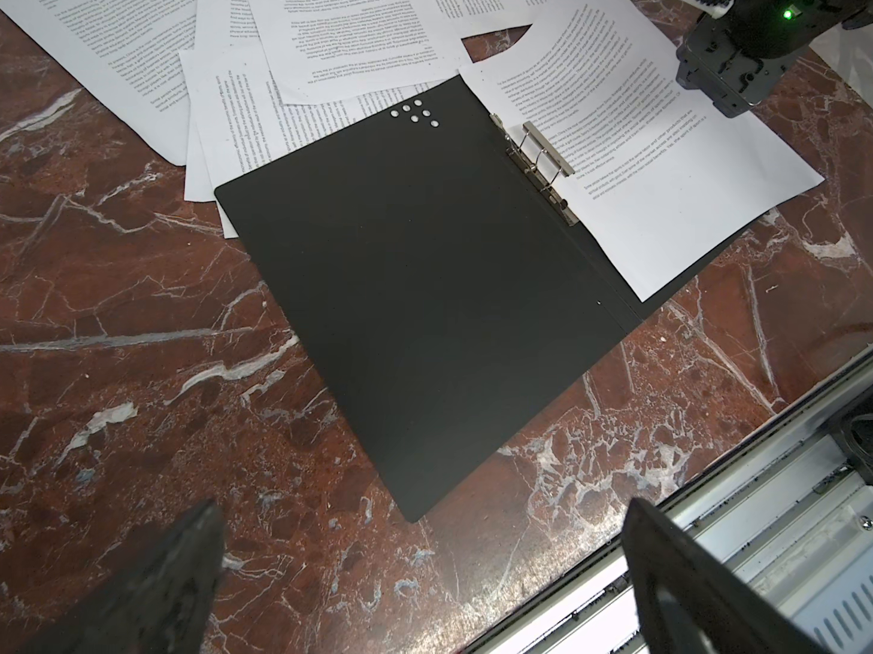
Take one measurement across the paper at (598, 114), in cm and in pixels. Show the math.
True size ≈ 30.4 cm
Opposite edges: (519, 41), (729, 236)
Apparent size = √((729 − 519)² + (236 − 41)²) = 287 px
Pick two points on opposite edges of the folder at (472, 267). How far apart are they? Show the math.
True size ≈ 30.5 cm
Opposite edges: (349, 126), (573, 381)
Apparent size = √((573 − 349)² + (381 − 126)²) = 339 px
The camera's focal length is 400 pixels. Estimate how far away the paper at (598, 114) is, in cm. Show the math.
Distance = focal length × true size / apparent size = 400 × 30.4 / 287 = 42.4 cm
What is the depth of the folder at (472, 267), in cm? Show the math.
Distance = focal length × true size / apparent size = 400 × 30.5 / 339 = 36.0 cm
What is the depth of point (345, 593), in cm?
26.6
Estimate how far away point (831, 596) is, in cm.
29.8
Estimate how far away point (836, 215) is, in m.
0.435
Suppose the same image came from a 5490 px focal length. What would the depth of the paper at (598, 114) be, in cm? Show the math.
Distance = focal length × true size / apparent size = 5490 × 30.4 / 287 = 581.5 cm
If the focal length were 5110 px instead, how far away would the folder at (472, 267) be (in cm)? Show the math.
Distance = focal length × true size / apparent size = 5110 × 30.5 / 339 = 459.7 cm
